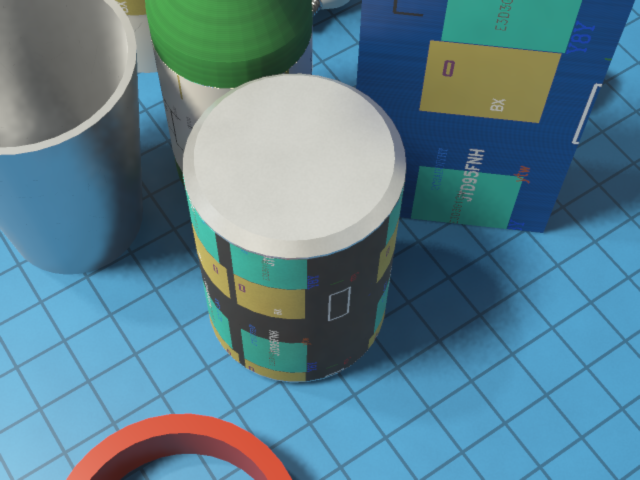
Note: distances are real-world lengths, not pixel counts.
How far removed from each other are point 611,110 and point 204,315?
0.22 m

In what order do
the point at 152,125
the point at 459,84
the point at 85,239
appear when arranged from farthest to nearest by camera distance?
the point at 152,125 > the point at 85,239 > the point at 459,84

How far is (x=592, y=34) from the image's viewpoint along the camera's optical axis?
13.28 inches

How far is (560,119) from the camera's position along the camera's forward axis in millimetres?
378

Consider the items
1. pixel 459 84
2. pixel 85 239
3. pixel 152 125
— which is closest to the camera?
pixel 459 84

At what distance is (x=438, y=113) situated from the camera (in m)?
0.38

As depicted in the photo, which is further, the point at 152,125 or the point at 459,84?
the point at 152,125

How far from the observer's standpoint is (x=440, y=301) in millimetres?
430

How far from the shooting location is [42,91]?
16.62 inches

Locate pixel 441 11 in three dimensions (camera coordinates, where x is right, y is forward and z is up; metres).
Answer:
(0.040, 0.337, 0.076)

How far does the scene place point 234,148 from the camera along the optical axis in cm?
33.4

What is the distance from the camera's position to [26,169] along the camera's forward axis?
347 mm

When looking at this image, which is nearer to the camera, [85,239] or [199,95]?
[199,95]

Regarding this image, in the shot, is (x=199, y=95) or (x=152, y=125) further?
(x=152, y=125)

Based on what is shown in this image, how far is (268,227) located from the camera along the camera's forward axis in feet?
1.05

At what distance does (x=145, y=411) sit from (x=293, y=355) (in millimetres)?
67

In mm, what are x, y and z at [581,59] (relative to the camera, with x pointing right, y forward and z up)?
(90, 348, 62)

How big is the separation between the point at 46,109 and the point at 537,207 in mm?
212

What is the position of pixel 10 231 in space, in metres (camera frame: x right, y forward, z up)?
(-0.123, 0.403, 0.003)

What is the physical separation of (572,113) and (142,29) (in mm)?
202

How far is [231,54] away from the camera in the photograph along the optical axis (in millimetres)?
360

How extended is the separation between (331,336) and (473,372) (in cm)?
7.3

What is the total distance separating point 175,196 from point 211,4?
0.405 feet
